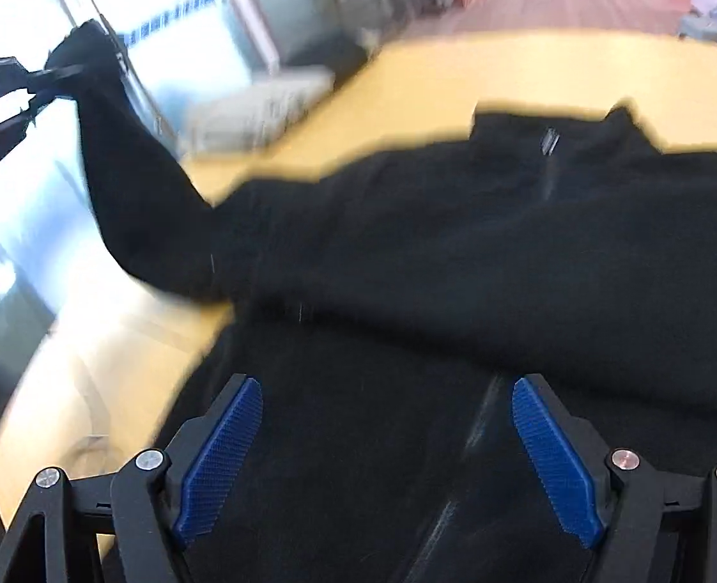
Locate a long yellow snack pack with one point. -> not in view
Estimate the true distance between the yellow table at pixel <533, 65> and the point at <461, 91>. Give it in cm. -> 13.7 centimeters
